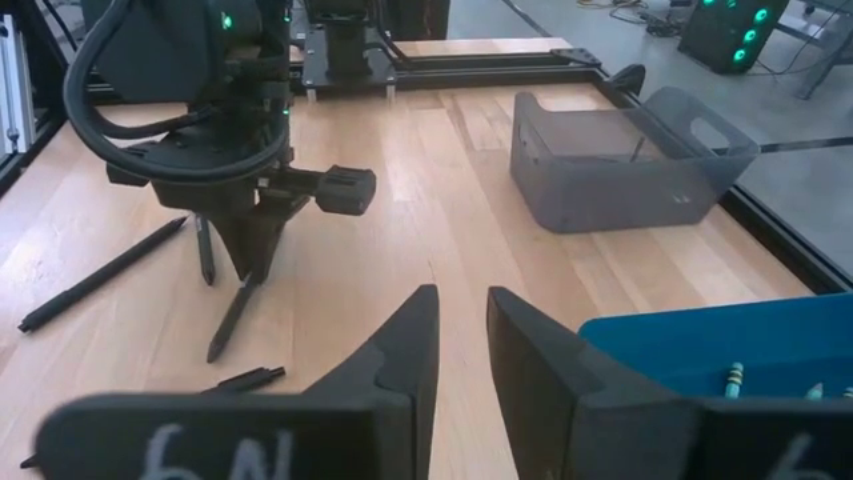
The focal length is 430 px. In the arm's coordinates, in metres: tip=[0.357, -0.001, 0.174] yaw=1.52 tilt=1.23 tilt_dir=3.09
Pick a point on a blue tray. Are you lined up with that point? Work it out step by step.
Blue tray: pixel (787, 338)
Where the gripper would land if lowered straight down: below the picture
Offset right in the picture ≈ 0.237 m
Offset up in the picture ≈ 0.109 m
Picture right, in the arm's axes = (cos(yaw), sin(yaw)) = (cos(1.52), sin(1.52)) = (0.051, 0.999)
Picture up, in the arm's axes = (-sin(yaw), cos(yaw)) = (-0.999, 0.051)
Move = offset right · picture right + offset up · picture up = 0.237 · (0.051, 0.999) + 0.109 · (-0.999, 0.051) = (-0.097, 0.242) m
Goal = tip + move = (0.357, -0.001) + (-0.097, 0.242) = (0.260, 0.241) m
Distance to move = √((-0.097)² + 0.242²) = 0.261 m
Lined up (within 0.02 m)? 0.261 ≥ 0.02, so no
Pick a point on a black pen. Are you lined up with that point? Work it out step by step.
Black pen: pixel (93, 282)
Where the gripper would land if lowered straight down: below the picture
Offset right in the picture ≈ -0.273 m
Offset up in the picture ≈ 0.163 m
Picture right, in the arm's axes = (cos(yaw), sin(yaw)) = (cos(1.52), sin(1.52)) = (0.051, 0.999)
Picture up, in the arm's axes = (-sin(yaw), cos(yaw)) = (-0.999, 0.051)
Move = offset right · picture right + offset up · picture up = -0.273 · (0.051, 0.999) + 0.163 · (-0.999, 0.051) = (-0.177, -0.264) m
Goal = tip + move = (0.357, -0.001) + (-0.177, -0.264) = (0.180, -0.265) m
Distance to move = √((-0.177)² + (-0.264)²) = 0.318 m
Lined up (within 0.02 m)? 0.318 ≥ 0.02, so no
